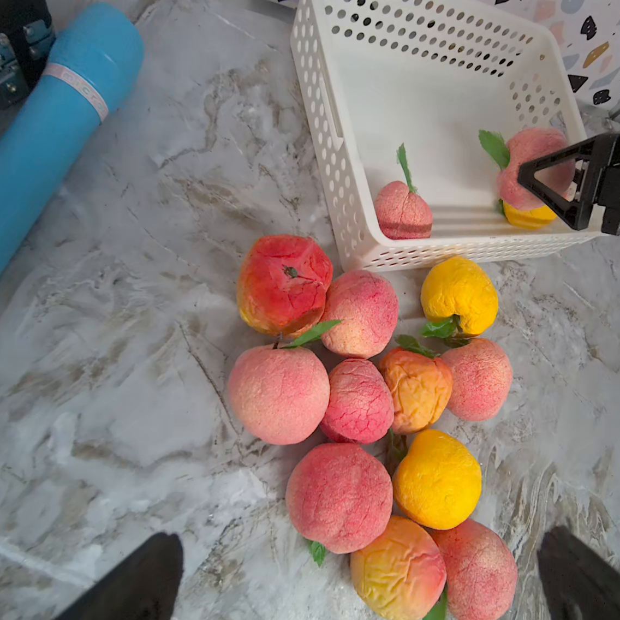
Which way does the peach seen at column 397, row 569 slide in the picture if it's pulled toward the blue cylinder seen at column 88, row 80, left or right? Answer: left
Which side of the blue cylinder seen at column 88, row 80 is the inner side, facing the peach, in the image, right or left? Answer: right
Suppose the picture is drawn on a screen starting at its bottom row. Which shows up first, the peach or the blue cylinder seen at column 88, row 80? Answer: the peach
